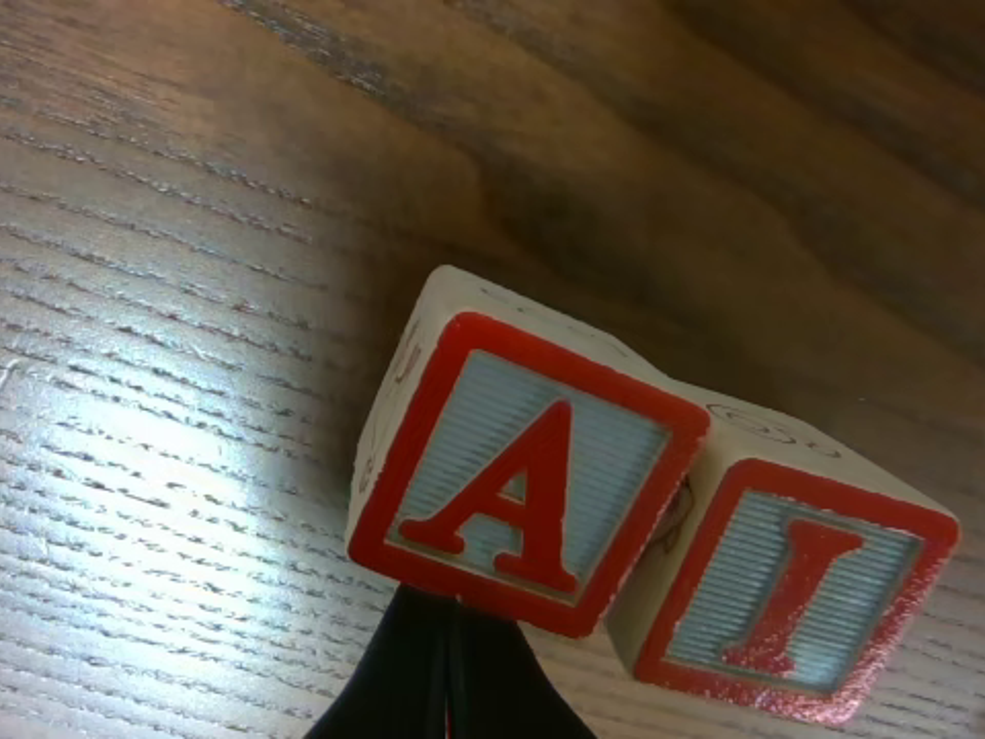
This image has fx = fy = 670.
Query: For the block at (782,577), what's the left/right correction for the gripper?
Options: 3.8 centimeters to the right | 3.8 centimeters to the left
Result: 3.8 centimeters to the right
